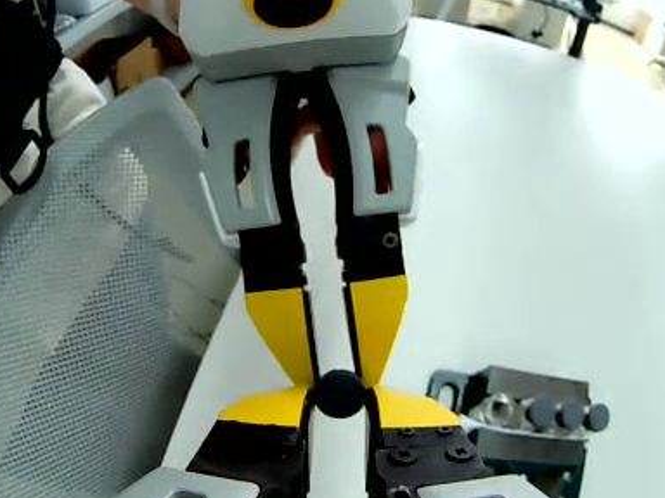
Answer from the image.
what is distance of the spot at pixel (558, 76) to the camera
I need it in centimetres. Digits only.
52

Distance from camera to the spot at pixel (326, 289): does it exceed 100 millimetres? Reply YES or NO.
YES

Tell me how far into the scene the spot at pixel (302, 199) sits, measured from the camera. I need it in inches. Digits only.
14

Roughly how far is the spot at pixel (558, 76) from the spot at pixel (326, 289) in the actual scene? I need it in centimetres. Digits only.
59

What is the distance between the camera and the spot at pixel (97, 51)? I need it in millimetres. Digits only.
1243

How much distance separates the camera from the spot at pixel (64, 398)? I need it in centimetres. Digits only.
19

